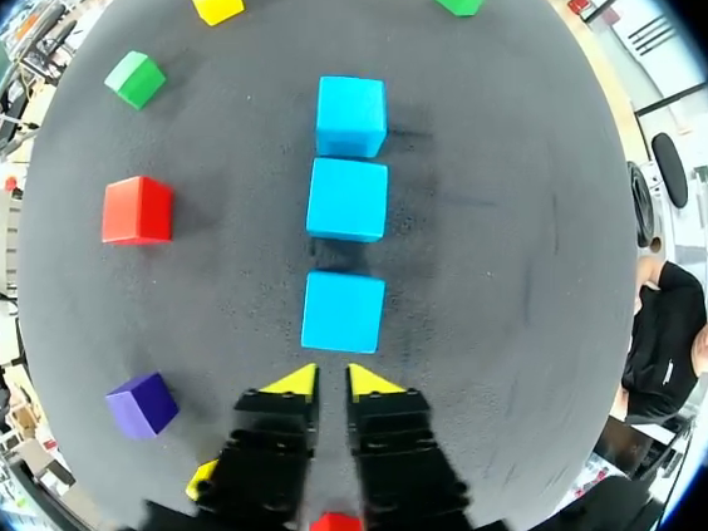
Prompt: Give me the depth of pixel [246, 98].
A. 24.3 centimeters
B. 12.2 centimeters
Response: B. 12.2 centimeters

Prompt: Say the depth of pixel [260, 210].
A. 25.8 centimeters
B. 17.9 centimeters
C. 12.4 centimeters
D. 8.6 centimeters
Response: C. 12.4 centimeters

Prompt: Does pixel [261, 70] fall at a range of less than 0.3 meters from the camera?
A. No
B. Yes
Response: B. Yes

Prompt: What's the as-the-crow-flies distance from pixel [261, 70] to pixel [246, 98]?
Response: 2.3 centimeters

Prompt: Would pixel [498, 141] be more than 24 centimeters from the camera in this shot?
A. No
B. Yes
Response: A. No

